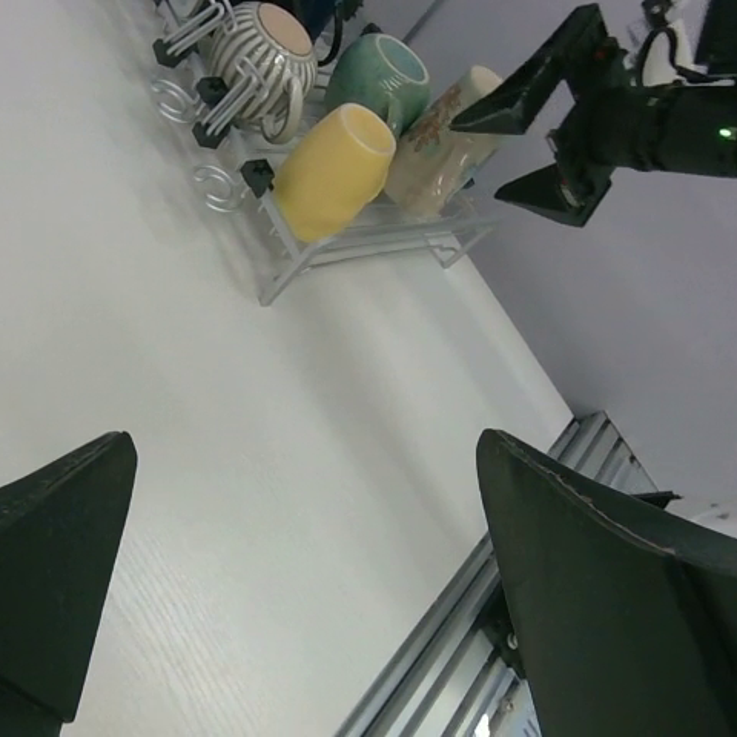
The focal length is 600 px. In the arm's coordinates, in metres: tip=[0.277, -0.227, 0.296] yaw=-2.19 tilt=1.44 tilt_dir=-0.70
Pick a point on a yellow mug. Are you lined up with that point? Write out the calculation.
Yellow mug: pixel (327, 180)
Where the gripper would land if lowered straight down: (52, 607)
Offset right in the picture: about 0.123 m
Offset up in the picture: about 0.325 m
Picture right, in the arm's axes = (cos(yaw), sin(yaw)) = (cos(-2.19), sin(-2.19)) = (-0.580, -0.814)
Picture up, in the arm's axes = (-sin(yaw), cos(yaw)) = (0.814, -0.580)
Move = offset right * picture right + offset up * picture up = 0.123 * (-0.580, -0.814) + 0.325 * (0.814, -0.580) = (0.193, -0.289) m
Goal = tip + move = (0.277, -0.227) + (0.193, -0.289) = (0.470, -0.516) m
Length of the move = sqrt(0.193^2 + (-0.289)^2) = 0.348 m
Lined up (within 0.02 m)? 0.348 >= 0.02, so no
